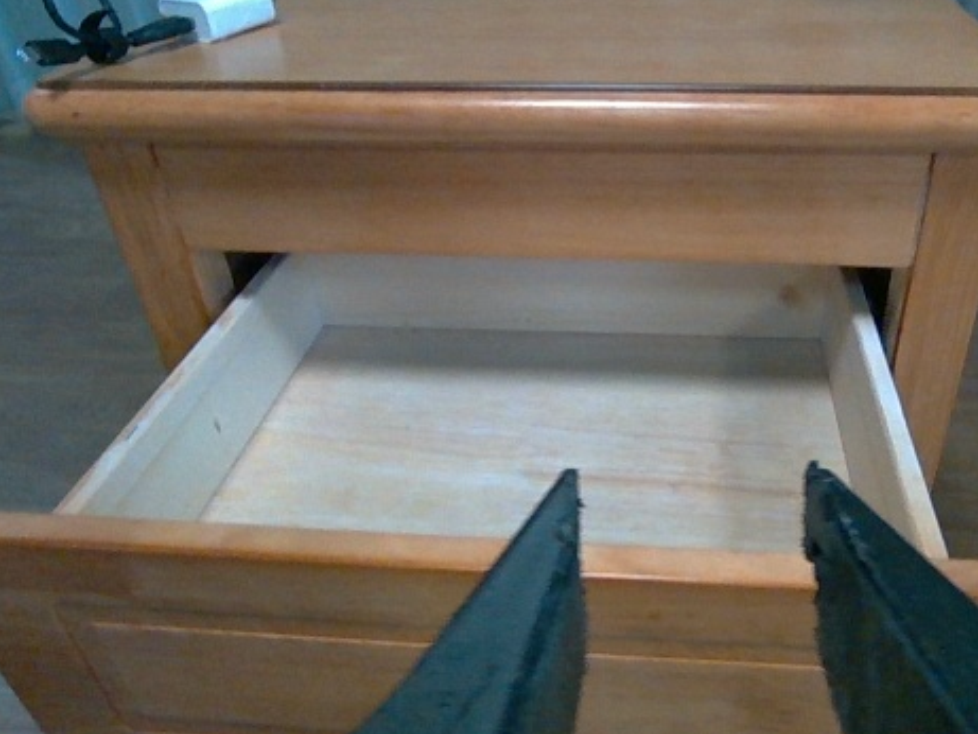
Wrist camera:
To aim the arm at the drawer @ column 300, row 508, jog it 166 mm to the left and 235 mm down.
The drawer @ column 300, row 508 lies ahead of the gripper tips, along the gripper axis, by 241 mm.
